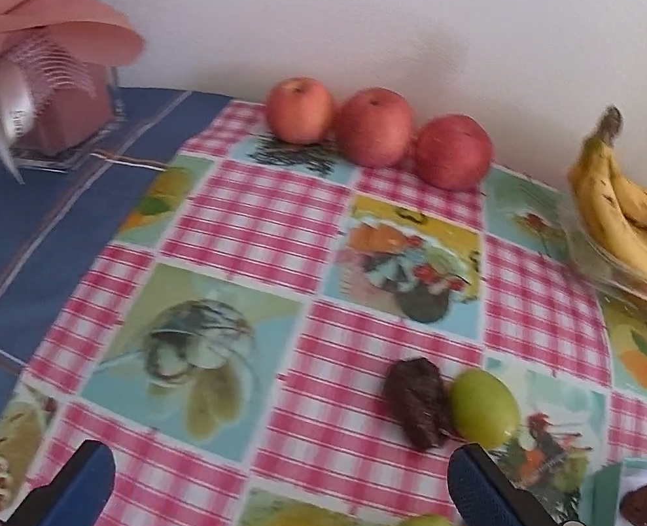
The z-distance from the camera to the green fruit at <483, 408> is 0.20 metres.
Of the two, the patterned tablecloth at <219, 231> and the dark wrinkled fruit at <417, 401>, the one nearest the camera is the dark wrinkled fruit.
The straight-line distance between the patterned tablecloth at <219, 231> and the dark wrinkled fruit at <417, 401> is 0.19 metres.
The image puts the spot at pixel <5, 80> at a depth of 0.22 metres.
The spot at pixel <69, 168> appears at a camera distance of 0.34 metres.
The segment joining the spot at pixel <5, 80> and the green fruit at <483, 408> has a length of 0.41 metres.
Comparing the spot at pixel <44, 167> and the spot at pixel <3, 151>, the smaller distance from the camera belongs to the spot at pixel <3, 151>.
